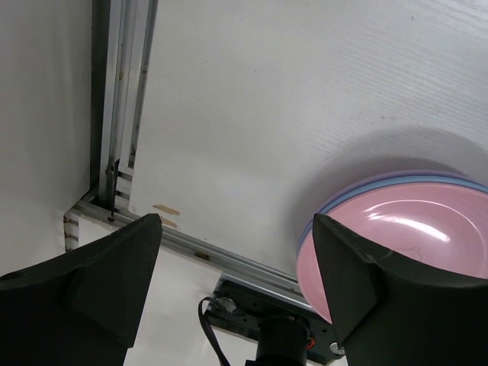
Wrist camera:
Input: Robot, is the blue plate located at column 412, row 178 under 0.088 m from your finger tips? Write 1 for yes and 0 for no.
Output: 0
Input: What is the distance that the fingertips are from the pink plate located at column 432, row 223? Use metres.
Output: Approx. 0.215 m
